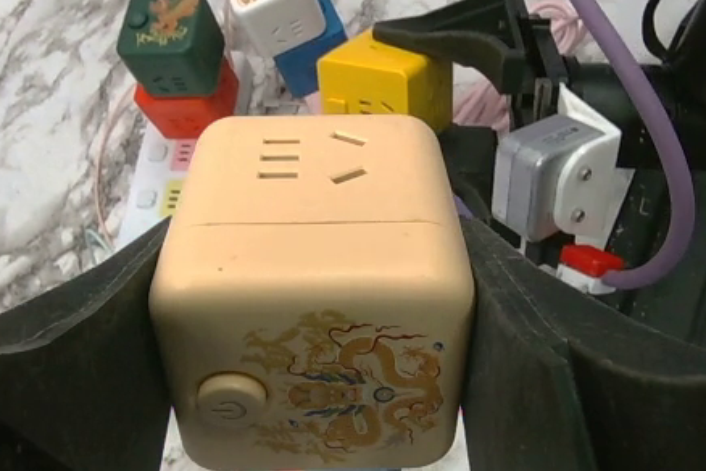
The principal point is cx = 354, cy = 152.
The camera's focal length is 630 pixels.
[request] Can you work out the 3D position of the yellow cube socket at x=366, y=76 relative to the camera? Please use x forward, y right, z down and give the numbers in mm.
[reply] (346, 7, -42)
[request] In mm, what is the displacement from the camera's optical center to the beige plug? Use the axes x forward, y right, z down.
[reply] (102, -7, 23)
